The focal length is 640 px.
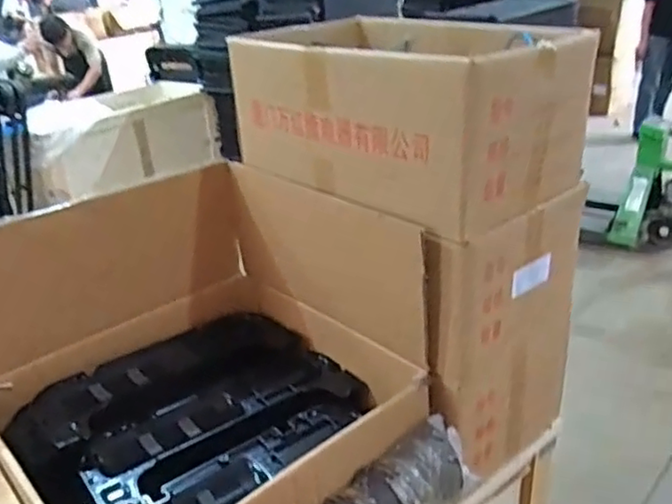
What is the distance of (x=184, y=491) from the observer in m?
0.973

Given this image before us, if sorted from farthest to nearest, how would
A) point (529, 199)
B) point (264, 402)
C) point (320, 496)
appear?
point (264, 402) > point (529, 199) > point (320, 496)

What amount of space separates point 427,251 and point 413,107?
211 mm

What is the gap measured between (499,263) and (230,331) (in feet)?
1.926

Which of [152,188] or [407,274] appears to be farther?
[152,188]

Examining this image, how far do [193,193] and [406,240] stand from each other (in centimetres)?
47.6

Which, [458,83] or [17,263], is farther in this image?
[17,263]

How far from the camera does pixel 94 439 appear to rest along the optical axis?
103.3 cm

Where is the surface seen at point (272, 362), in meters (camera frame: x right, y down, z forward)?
(-0.124, 0.216, 1.245)

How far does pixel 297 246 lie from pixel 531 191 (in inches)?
18.22

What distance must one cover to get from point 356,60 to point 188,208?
488 millimetres

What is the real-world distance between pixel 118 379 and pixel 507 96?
0.818 meters

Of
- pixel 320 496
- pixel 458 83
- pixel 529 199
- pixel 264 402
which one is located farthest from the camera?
pixel 264 402

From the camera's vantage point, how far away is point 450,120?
0.858m

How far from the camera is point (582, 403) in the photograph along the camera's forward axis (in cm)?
216.2

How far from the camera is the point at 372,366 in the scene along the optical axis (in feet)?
4.048

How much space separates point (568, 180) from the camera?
1.065 meters

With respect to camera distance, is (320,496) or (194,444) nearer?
(320,496)

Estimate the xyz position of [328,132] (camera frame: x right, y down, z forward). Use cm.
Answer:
(-1.3, -19.5, 103.4)

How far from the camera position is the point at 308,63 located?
0.999 m

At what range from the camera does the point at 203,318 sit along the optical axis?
1302 millimetres

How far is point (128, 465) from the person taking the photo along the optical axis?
0.997m

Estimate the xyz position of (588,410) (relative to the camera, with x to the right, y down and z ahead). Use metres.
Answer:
(0.848, 0.533, 2.150)
